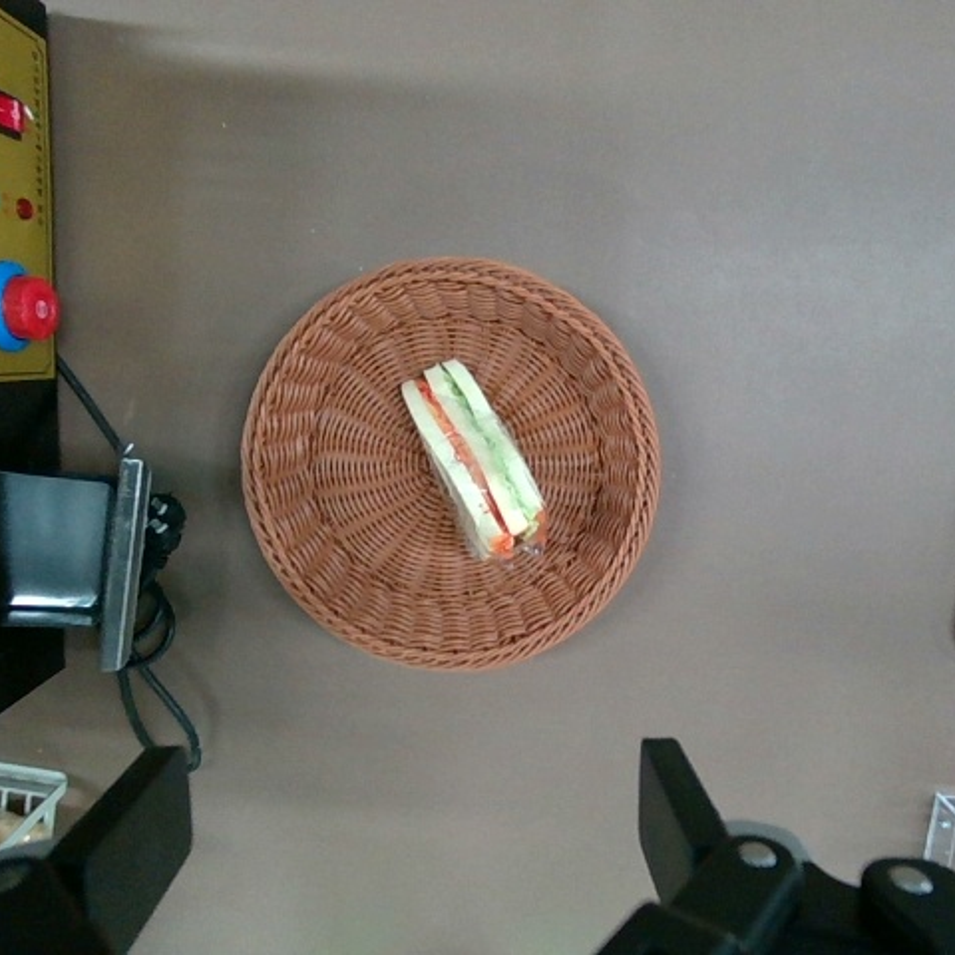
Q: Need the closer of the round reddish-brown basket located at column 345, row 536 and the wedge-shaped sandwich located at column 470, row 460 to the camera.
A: the wedge-shaped sandwich
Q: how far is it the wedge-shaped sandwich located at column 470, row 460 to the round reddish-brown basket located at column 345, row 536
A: approximately 14.8 cm
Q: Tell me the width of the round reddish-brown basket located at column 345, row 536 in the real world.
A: approximately 29.4 cm
